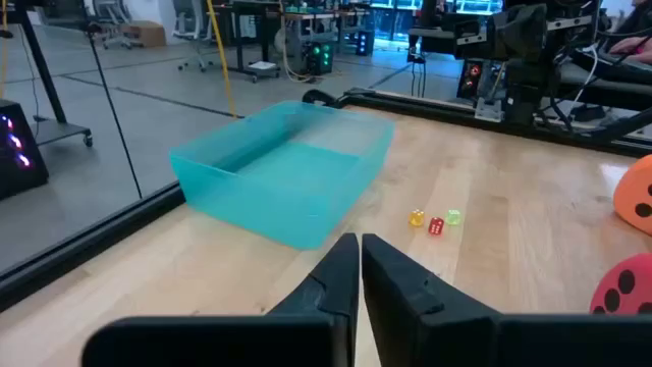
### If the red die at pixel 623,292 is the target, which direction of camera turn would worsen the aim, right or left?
left

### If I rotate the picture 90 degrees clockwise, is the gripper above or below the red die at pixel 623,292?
above

